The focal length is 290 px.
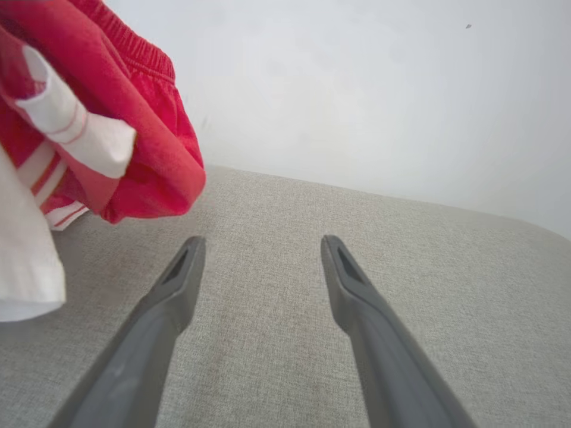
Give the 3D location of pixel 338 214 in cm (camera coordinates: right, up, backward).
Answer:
(5.6, -0.1, -31.4)

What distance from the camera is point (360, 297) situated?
0.261ft

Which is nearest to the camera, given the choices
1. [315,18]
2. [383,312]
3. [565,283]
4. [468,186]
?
[383,312]

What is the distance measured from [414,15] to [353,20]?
0.08 metres

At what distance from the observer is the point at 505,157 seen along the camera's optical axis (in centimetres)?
48.1

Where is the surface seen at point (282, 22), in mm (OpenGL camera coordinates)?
(-4, 279, -418)

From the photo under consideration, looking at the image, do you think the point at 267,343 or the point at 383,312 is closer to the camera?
the point at 383,312

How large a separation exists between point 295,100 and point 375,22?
0.15 meters

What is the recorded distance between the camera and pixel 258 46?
1.439 feet

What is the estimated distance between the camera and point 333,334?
19.0cm

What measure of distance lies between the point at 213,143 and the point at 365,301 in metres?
0.51

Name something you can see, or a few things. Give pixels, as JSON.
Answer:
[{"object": "garment", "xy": [129, 90]}]

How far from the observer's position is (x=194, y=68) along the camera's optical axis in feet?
1.53

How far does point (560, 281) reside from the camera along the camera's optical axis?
28.6cm

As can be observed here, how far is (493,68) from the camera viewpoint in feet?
1.37

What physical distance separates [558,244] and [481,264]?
0.538 ft

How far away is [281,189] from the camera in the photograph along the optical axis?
348 mm

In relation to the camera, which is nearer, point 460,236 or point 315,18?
point 460,236
